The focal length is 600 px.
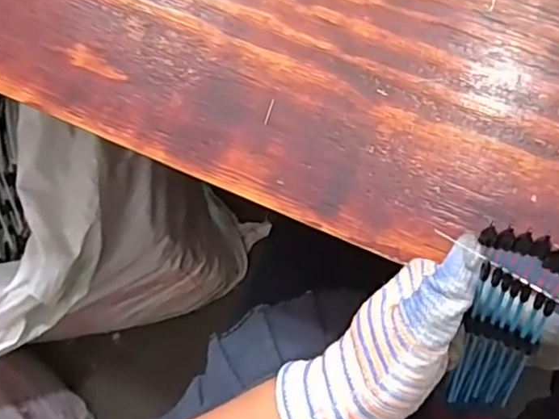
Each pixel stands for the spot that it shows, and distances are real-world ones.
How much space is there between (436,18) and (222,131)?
0.160 metres

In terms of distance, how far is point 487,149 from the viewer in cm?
36.7

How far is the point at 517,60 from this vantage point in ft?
1.220

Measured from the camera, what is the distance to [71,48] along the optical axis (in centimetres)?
41.1

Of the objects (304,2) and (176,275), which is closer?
(304,2)

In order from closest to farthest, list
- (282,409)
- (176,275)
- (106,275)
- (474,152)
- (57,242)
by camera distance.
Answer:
(282,409)
(474,152)
(57,242)
(106,275)
(176,275)

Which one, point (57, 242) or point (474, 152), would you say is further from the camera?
point (57, 242)

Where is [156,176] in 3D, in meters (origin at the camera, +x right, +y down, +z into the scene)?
(-0.156, -0.048, 0.821)

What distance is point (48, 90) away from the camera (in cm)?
41.2

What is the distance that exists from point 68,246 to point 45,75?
1.009 ft

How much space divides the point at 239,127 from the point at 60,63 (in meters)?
0.126

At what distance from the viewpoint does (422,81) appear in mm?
378

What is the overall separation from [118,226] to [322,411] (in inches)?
20.80

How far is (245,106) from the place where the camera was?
0.393 metres

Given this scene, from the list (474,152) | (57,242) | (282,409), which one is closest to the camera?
(282,409)

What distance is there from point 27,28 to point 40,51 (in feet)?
0.060

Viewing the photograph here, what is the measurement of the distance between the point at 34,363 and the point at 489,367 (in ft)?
2.737

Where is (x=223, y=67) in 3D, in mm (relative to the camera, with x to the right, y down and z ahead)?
(-36, -95, 400)

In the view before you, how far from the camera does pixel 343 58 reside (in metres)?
0.386

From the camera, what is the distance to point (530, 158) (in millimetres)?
363

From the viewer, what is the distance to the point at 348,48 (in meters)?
0.386

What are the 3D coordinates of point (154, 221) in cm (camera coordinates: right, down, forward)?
(-15.6, 1.1, 81.8)

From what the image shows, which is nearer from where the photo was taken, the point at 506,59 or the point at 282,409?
the point at 282,409
